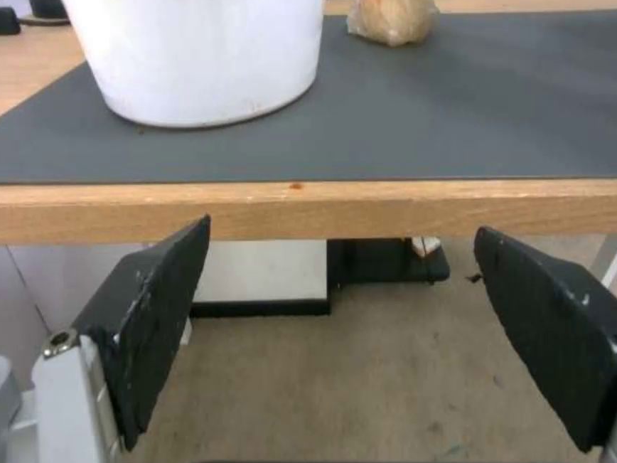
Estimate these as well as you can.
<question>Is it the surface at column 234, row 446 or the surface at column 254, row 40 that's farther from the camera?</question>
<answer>the surface at column 234, row 446</answer>
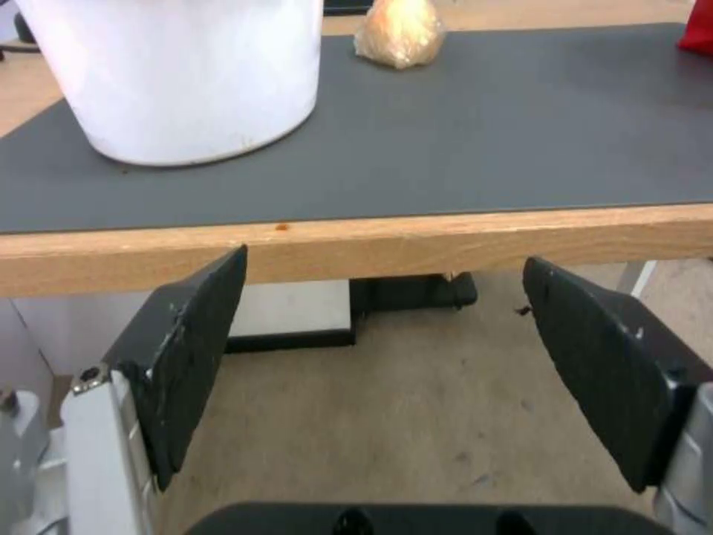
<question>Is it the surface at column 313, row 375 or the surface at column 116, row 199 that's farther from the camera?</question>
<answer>the surface at column 313, row 375</answer>
